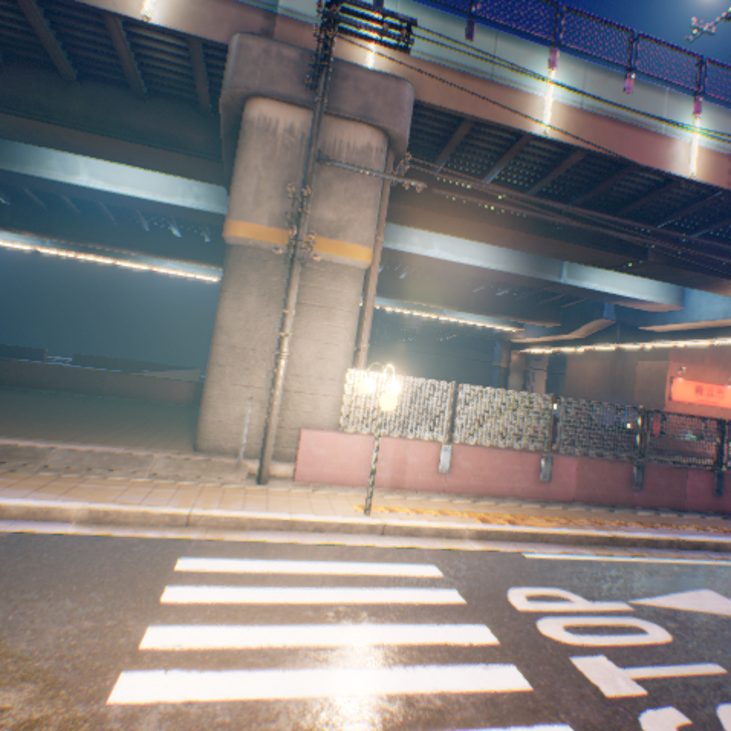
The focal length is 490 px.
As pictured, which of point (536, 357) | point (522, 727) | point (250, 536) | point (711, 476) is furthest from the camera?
point (536, 357)

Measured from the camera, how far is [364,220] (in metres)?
11.1

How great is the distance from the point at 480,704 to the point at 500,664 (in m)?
0.65

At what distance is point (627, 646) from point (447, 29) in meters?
13.8

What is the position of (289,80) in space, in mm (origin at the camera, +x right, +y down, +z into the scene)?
(-1650, -6363, 10686)

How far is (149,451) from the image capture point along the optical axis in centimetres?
965

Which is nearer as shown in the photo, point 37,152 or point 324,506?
point 324,506

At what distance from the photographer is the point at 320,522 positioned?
24.3 feet

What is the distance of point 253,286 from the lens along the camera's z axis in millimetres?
10726

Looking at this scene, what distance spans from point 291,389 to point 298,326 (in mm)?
1382

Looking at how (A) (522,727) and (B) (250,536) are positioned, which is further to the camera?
(B) (250,536)

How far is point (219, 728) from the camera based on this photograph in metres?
3.39

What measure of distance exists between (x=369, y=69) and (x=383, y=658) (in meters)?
11.5

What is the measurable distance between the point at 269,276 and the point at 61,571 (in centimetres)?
681

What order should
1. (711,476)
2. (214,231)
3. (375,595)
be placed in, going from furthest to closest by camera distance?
1. (214,231)
2. (711,476)
3. (375,595)

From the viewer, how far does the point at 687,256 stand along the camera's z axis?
1774 centimetres

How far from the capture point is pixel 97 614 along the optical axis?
4655 millimetres

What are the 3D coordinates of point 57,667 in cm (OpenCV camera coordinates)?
(-220, 216, 388)

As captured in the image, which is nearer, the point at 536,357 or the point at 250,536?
the point at 250,536

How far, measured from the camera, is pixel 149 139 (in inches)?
559

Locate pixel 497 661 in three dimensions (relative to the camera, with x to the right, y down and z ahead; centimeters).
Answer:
(120, 264, 447)

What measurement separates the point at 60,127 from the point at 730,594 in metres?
18.1

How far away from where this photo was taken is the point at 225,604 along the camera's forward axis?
503 centimetres
